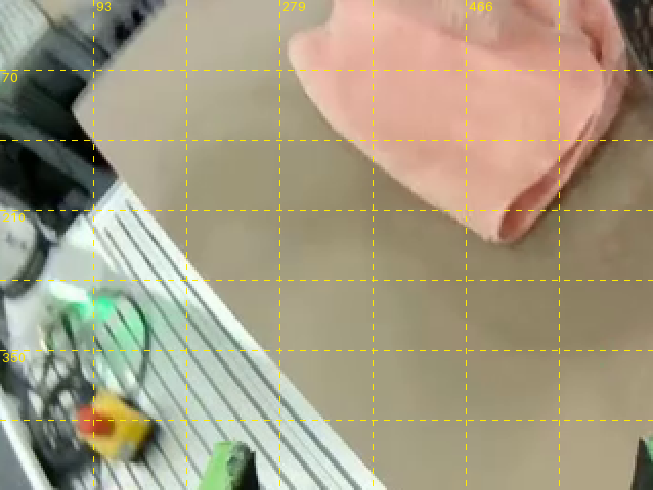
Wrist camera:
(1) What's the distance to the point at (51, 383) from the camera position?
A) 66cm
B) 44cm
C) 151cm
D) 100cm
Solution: D) 100cm
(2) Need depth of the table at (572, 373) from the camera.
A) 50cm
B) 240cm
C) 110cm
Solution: A) 50cm
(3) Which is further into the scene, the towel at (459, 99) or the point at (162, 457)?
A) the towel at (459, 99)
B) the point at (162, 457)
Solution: B) the point at (162, 457)
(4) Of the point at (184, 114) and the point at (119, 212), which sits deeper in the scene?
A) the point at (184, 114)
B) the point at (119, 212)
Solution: B) the point at (119, 212)
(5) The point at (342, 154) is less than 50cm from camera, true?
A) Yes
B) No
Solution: B) No
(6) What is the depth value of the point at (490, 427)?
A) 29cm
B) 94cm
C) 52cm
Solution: C) 52cm
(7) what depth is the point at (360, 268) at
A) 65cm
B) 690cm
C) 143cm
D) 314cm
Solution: A) 65cm
